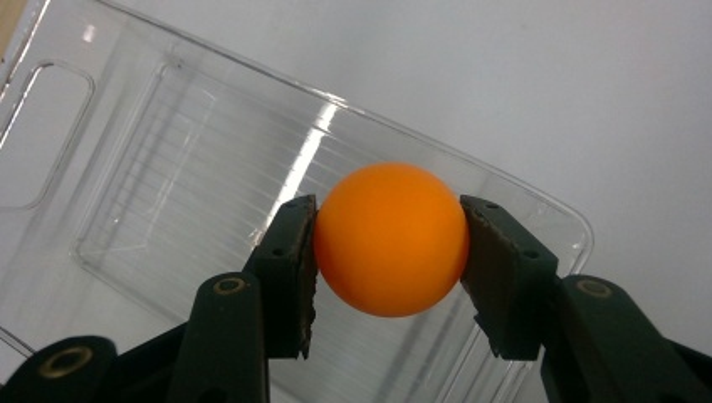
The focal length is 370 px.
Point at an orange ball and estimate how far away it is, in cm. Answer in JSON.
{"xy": [392, 235], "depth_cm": 7.4}
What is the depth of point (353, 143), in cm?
22.3
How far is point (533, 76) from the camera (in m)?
0.207
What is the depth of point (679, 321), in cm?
18.9
